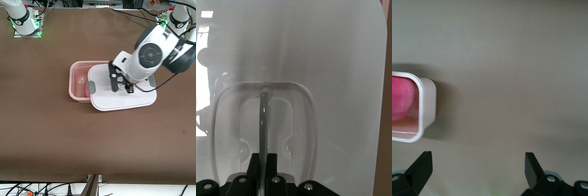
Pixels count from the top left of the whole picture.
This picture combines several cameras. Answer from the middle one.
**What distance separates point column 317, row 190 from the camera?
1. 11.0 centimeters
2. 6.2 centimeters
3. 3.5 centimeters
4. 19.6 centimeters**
1

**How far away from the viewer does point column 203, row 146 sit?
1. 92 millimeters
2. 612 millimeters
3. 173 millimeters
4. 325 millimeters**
3

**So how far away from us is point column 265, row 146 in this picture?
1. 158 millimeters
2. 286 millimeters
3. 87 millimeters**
1

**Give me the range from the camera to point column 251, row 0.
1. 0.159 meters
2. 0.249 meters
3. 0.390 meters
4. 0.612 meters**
1

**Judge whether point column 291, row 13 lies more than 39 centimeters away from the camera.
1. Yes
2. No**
2

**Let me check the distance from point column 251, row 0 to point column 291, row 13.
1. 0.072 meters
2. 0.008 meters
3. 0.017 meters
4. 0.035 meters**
4

